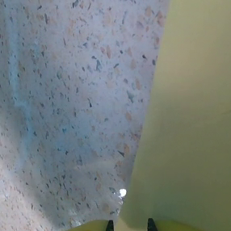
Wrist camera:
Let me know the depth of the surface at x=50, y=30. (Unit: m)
0.123
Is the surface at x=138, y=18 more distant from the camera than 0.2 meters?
no
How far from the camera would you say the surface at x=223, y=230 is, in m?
0.074
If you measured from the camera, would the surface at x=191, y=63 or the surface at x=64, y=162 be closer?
surface at x=191, y=63
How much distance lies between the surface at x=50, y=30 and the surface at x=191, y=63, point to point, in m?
0.070
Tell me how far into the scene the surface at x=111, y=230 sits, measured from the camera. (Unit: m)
0.088
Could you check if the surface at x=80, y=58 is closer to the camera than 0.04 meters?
no
